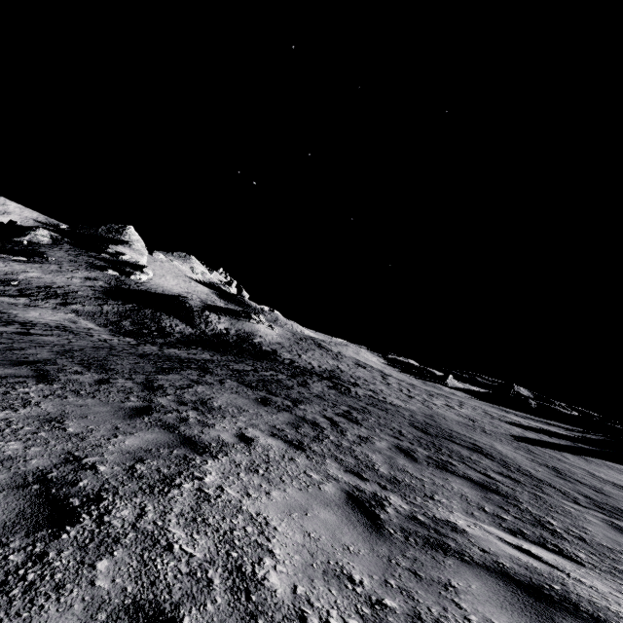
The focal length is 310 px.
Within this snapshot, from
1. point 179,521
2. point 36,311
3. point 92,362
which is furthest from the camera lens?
point 36,311

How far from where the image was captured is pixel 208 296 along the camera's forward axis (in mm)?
72188

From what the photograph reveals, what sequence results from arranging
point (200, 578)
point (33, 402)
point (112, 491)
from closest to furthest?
point (200, 578) < point (112, 491) < point (33, 402)

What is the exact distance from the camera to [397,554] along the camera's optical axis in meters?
2.98

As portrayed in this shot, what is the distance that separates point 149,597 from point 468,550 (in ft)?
10.4

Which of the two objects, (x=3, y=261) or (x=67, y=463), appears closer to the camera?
(x=67, y=463)

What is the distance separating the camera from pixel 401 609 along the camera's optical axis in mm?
2195

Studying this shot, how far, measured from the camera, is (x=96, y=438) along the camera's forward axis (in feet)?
13.0

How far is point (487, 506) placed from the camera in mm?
5293

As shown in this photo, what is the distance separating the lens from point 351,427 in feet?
28.6

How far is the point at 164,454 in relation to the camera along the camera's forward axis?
389cm

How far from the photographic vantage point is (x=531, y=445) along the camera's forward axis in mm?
15164

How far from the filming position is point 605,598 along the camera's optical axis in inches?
114

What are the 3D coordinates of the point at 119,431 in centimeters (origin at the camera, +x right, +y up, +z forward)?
(-271, -169, 438)

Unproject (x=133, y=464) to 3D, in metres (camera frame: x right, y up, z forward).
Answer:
(-1.94, -1.67, 3.40)

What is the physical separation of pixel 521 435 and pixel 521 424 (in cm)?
811

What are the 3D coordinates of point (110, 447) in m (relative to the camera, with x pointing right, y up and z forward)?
(-2.42, -1.64, 3.76)

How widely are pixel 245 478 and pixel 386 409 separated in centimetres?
1122

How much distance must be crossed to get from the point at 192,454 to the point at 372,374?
30.8m

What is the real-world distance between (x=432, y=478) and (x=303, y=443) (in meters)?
2.62

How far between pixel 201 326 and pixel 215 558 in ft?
113

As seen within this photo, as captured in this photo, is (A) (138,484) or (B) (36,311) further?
(B) (36,311)

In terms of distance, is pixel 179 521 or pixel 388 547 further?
pixel 388 547
